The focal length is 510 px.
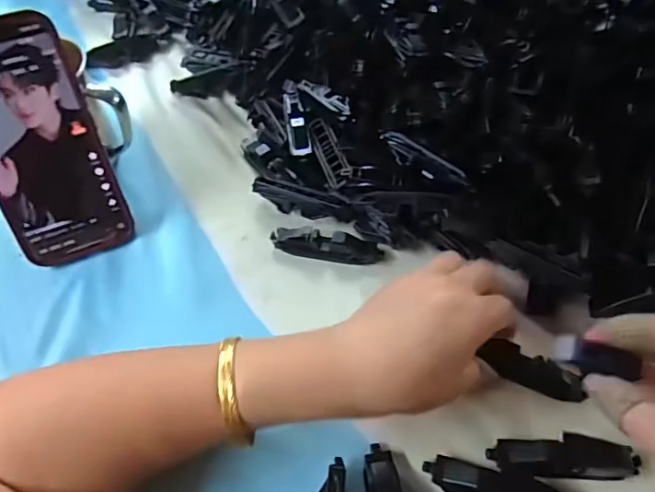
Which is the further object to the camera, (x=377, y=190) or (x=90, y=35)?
(x=90, y=35)

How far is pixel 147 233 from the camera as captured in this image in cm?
39.1

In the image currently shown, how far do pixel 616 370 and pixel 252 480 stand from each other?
0.660 ft

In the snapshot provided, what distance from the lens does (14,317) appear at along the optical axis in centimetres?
35.4

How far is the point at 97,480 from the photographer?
24.6cm

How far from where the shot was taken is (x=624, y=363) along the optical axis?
261mm

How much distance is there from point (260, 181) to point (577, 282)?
23.4 centimetres

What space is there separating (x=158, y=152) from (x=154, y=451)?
269 millimetres

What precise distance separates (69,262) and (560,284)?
0.34 metres

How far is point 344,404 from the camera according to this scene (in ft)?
0.80

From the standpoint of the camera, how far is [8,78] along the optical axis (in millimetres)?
328

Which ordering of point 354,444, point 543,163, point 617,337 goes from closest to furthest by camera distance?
point 617,337 → point 354,444 → point 543,163

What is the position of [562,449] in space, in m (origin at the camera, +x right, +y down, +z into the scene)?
(0.129, 0.111, 0.281)

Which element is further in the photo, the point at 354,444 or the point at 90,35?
the point at 90,35

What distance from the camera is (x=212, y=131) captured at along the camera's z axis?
0.46 m

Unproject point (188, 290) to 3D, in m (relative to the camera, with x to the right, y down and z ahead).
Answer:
(-0.098, 0.031, 0.359)

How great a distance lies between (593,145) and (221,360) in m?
0.28

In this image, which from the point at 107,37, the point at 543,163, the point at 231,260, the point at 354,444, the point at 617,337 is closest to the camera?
the point at 617,337

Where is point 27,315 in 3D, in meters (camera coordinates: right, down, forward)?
(-0.208, 0.048, 0.355)

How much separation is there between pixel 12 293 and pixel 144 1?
13.67 inches

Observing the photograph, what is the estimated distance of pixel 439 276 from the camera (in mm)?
291

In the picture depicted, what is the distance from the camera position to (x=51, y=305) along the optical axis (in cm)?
35.8
